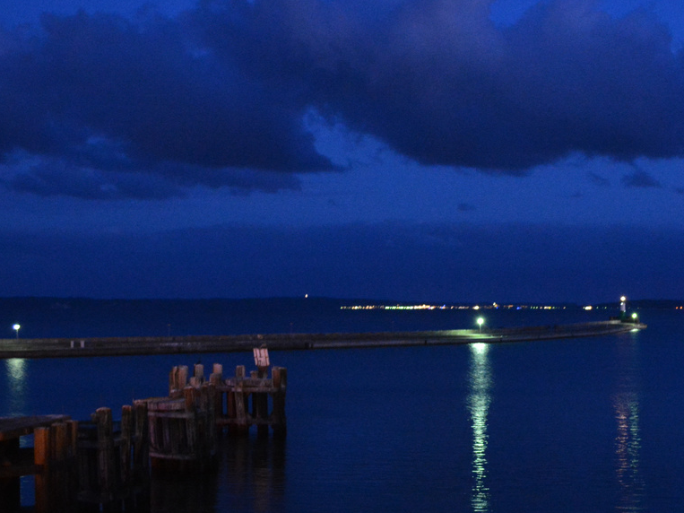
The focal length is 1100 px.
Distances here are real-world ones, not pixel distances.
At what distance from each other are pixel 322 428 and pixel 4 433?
2331 centimetres

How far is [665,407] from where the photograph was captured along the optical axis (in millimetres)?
48228

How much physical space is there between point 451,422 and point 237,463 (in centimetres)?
1211

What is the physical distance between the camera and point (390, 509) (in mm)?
25701

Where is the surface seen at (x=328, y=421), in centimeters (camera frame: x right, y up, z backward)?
(-50, -658, -4421)

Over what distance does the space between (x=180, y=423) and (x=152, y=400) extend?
1.26 m

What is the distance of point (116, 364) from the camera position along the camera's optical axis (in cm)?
8095

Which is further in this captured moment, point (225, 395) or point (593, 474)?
point (225, 395)

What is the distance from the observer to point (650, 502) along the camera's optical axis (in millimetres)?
25741

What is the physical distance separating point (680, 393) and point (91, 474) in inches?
1564

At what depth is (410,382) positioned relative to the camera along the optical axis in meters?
63.2

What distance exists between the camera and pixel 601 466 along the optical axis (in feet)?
103

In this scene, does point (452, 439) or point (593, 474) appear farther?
point (452, 439)

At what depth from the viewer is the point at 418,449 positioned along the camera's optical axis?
35418 millimetres

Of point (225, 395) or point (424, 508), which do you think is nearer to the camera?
point (424, 508)

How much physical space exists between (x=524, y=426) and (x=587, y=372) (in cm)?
3083

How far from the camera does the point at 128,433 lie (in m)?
23.7

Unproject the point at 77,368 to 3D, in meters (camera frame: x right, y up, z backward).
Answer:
(-17.53, -7.54, -76.70)

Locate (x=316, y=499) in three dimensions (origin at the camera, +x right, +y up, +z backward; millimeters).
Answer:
(-602, -6006, -27388)

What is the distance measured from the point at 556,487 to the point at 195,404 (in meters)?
9.82

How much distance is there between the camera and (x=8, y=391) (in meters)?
59.4
